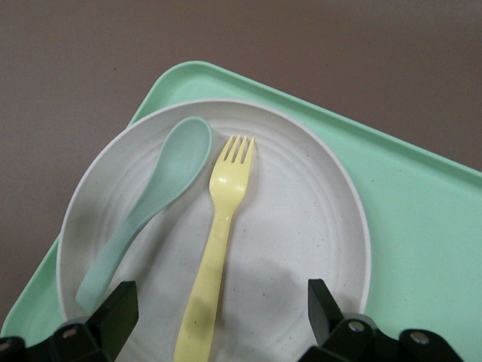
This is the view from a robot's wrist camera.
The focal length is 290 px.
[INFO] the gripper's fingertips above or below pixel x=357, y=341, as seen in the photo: Above.
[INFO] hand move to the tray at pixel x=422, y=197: Right: 12.9 centimetres, then up: 4.6 centimetres, then forward: 3.0 centimetres.
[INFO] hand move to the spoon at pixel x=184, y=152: Left: 3.0 centimetres, then up: 7.5 centimetres, then forward: 5.1 centimetres.
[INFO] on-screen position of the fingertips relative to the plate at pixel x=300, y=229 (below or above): Below.
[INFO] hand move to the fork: Right: 0.2 centimetres, then up: 5.4 centimetres, then forward: 3.9 centimetres.
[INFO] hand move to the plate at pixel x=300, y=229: Right: 4.9 centimetres, then up: 2.5 centimetres, then forward: 3.1 centimetres.
